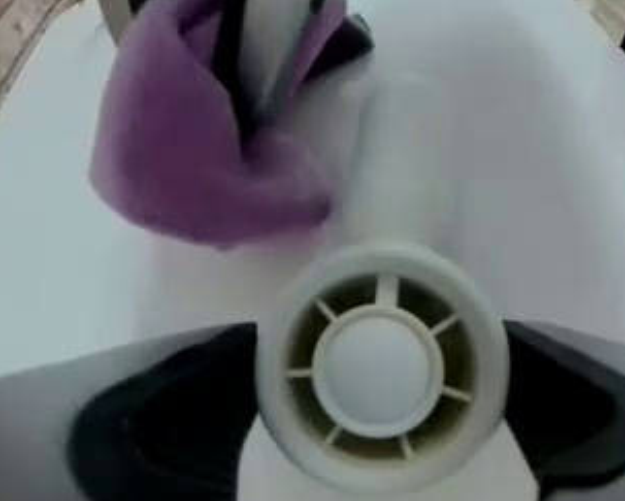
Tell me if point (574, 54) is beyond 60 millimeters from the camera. Yep
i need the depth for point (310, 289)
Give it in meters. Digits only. 0.100
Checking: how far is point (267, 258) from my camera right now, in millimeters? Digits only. 143
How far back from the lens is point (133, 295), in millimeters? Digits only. 159
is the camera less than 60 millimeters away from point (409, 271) Nope
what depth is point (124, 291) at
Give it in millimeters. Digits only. 161
